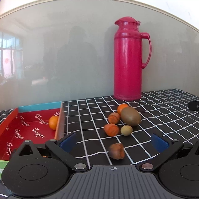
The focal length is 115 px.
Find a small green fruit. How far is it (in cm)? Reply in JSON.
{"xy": [126, 130], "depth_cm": 25.4}
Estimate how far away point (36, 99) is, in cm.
46.6
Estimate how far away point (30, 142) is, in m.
0.076
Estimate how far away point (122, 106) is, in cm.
34.4
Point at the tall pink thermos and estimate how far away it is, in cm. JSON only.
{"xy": [128, 59], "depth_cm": 44.2}
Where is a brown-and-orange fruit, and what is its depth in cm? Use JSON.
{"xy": [116, 151], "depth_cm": 18.1}
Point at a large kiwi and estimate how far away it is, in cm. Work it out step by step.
Location: (130, 116)
Endpoints: (122, 108), (138, 124)
Size in pixels = sqrt((138 - 122)^2 + (124 - 108)^2) = 23 px
Physical size: about 5.8 cm
Distance from the camera = focal length * physical size / size in pixels = 115 * 5.8 / 23 = 29.0 cm
